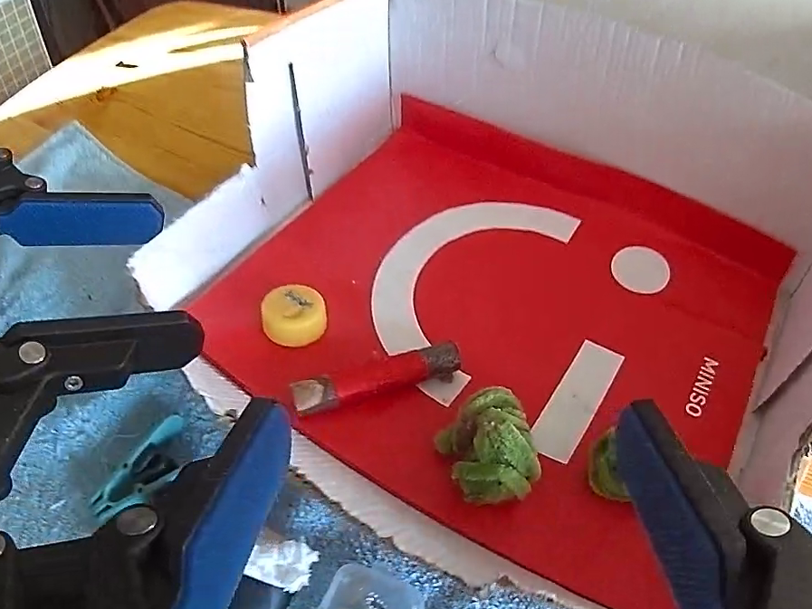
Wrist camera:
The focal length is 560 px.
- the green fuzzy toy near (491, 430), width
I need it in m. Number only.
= 0.032
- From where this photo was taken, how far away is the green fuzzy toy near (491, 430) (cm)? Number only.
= 18.7
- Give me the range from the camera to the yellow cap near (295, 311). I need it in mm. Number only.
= 241
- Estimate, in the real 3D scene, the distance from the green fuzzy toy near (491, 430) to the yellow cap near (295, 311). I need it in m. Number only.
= 0.105
